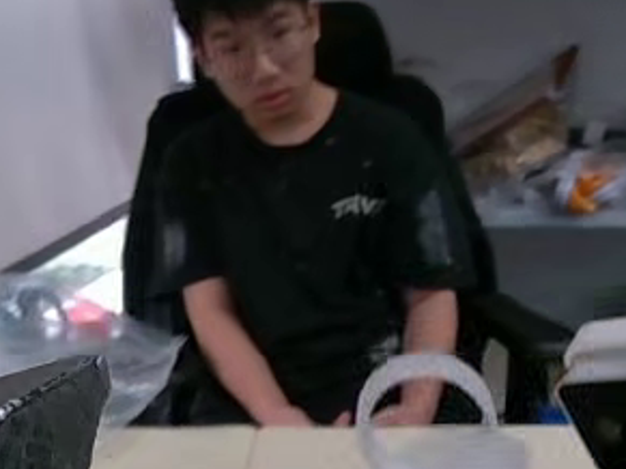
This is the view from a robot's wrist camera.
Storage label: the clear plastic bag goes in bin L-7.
- Find the distance between the spot at [261, 308] and the person @ [300, 216]. In centimetres, please. Leave out the unit.
= 13.0
- Order the spot at [63, 450] and the spot at [162, 280] by distance to the camera: which is closest?
= spot at [63, 450]
- How far into the scene is the person @ [300, 216], counting from the camera in centimetres? Leave out the unit.
= 110.4
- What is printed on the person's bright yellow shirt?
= The shirt is black, not yellow, with pale lettering
- What's nearer the camera in this picture, the spot at [454, 181] or the spot at [171, 356]?
= spot at [171, 356]
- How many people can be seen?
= There is one person.
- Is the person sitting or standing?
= Sitting down
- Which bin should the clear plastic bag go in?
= The clear plastic bag should go in bin L-7.
